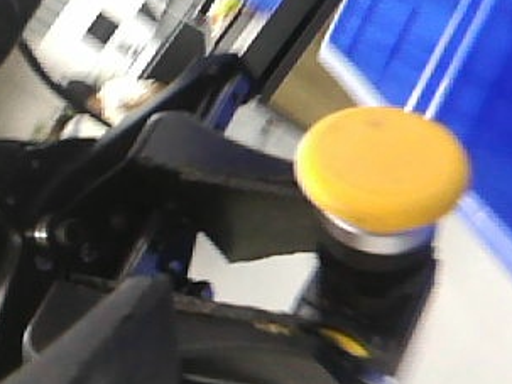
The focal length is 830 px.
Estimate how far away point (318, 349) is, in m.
0.195
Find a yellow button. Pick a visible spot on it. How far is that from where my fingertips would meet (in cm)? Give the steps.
Where the fingertips would meet: at (401, 329), depth ≈ 11.7 cm
Yellow button: at (382, 170), depth ≈ 18.0 cm
Forward = object depth − fingertip depth = 18.0 − 11.7 = 6.3 cm
Right of the fingertips ≈ -0.2 cm
Down from the fingertips ≈ -1.7 cm
Straight-line distance = √(forward² + right² + down²) = √(6.3² + (-0.2)² + (-1.7)²) = 6.5 cm
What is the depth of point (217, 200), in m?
0.243
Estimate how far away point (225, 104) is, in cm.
28.5
